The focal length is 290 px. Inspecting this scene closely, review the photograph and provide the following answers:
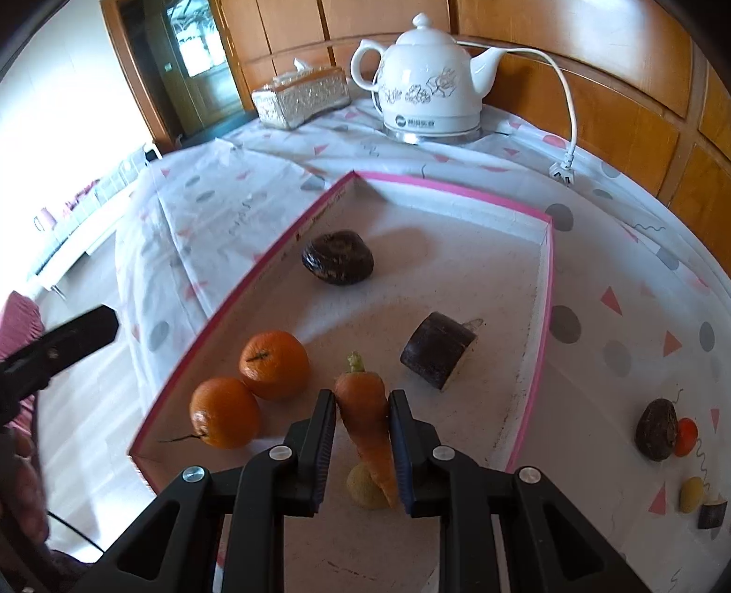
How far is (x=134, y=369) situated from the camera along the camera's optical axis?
0.227m

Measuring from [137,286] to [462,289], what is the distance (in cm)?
35.3

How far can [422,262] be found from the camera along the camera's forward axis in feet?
0.691

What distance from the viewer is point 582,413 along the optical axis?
0.426ft

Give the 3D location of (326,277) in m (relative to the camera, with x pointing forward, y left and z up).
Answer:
(0.188, 0.026, 0.013)

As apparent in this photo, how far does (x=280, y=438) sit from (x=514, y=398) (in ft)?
0.443

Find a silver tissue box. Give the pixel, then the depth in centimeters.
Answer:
[302,100], 45.1 centimeters

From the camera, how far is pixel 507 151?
321 millimetres

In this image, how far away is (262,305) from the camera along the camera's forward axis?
20.5 cm

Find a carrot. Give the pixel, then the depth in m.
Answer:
[367, 416], 0.106 m

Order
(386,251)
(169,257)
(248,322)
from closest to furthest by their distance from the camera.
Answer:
(248,322), (386,251), (169,257)

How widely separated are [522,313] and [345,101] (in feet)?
1.837

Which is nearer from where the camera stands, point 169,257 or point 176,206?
point 169,257

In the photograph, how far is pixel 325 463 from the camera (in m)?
0.078

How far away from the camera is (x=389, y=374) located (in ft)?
0.529

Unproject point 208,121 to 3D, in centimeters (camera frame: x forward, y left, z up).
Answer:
(298.6, 211.0, 245.8)

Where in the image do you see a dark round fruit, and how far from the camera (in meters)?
(338,264), 0.185 meters

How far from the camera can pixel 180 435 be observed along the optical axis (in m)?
0.148

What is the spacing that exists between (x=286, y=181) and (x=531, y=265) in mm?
282

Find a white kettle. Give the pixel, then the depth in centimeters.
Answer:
(426, 84), 28.3 centimeters

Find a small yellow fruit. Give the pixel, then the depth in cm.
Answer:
[365,489], 10.7 cm

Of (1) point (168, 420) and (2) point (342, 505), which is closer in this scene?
(2) point (342, 505)

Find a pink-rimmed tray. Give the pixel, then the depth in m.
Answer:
(546,294), 0.152 m
